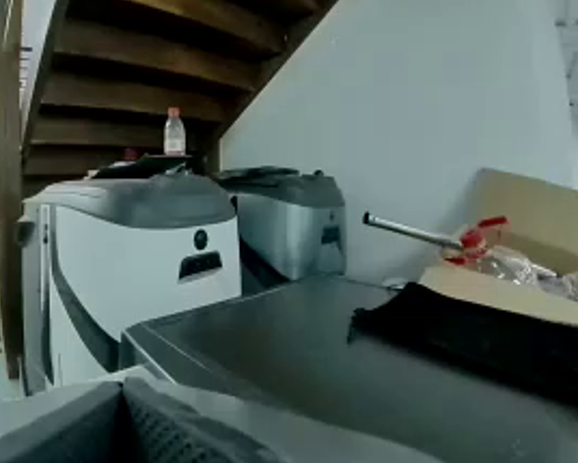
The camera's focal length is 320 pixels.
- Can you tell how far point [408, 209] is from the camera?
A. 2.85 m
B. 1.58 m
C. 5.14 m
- B
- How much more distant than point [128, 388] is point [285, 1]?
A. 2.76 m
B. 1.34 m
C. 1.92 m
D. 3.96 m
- B
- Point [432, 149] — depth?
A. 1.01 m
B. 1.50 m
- B
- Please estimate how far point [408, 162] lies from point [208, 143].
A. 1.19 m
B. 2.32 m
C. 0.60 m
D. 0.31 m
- A
